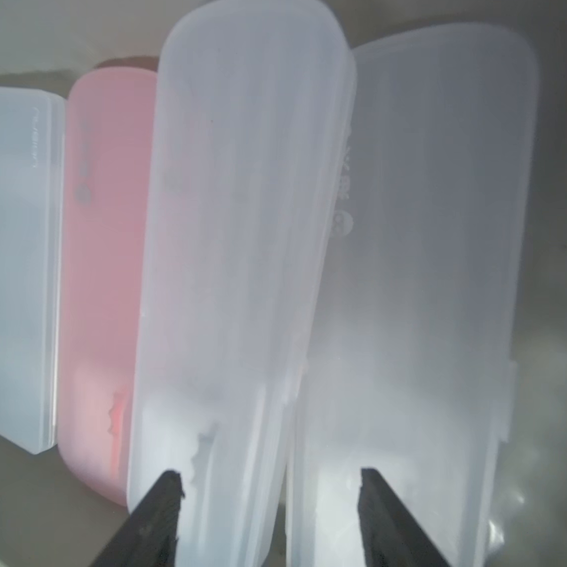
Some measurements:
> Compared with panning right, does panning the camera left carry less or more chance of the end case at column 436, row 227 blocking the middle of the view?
Less
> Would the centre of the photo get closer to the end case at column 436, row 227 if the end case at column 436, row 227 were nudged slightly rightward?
No
